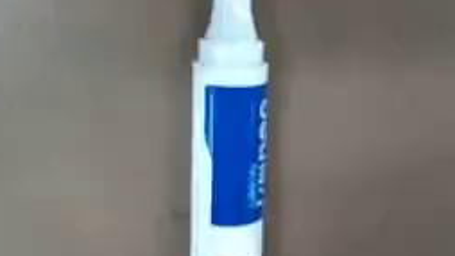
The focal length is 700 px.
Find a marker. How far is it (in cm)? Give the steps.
Location: (231, 72)
Opposite edges: (192, 231), (262, 232)
Size in pixels = √((262 − 192)² + (232 − 231)²) = 70 px
Physical size ≈ 1.3 cm
Depth = focal length × physical size ÷ size in pixels = 700 × 1.3 ÷ 70 = 13.0 cm
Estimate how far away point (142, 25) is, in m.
0.140
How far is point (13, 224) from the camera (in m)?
0.147
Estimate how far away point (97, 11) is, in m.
0.139
